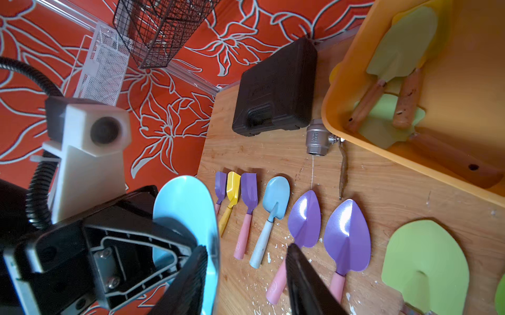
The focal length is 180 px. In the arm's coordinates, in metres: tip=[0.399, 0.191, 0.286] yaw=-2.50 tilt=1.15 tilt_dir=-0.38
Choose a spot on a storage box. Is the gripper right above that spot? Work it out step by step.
Storage box: at (448, 84)
Where the gripper would land: (388, 246)
Gap right in the picture ≈ 0.120 m
Gap up in the picture ≈ 0.189 m
Picture right, in the arm's axes = (cos(yaw), sin(yaw)) = (cos(-2.50), sin(-2.50)) = (-0.801, -0.598)
Picture up, in the arm's axes = (-sin(yaw), cos(yaw)) = (0.598, -0.801)
Move = gap right × picture right + gap up × picture up = 0.120 × (-0.801, -0.598) + 0.189 × (0.598, -0.801) = (0.017, -0.223) m
Goal = tip + move = (0.399, 0.191) + (0.017, -0.223) = (0.416, -0.032) m
Distance to move = √(0.017² + (-0.223)²) = 0.224 m
Lined up (within 0.02 m)? 0.224 ≥ 0.02, so no
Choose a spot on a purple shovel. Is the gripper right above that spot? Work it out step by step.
Purple shovel: at (348, 245)
Where the gripper would land: (388, 246)
Gap right in the picture ≈ -0.054 m
Gap up in the picture ≈ -0.001 m
Picture right, in the arm's axes = (cos(yaw), sin(yaw)) = (cos(-2.50), sin(-2.50)) = (-0.801, -0.598)
Picture up, in the arm's axes = (-sin(yaw), cos(yaw)) = (0.598, -0.801)
Move = gap right × picture right + gap up × picture up = -0.054 × (-0.801, -0.598) + (-0.001) × (0.598, -0.801) = (0.043, 0.033) m
Goal = tip + move = (0.399, 0.191) + (0.043, 0.033) = (0.442, 0.224) m
Distance to move = √(0.043² + 0.033²) = 0.054 m
Lined up (within 0.02 m)? 0.054 ≥ 0.02, so no
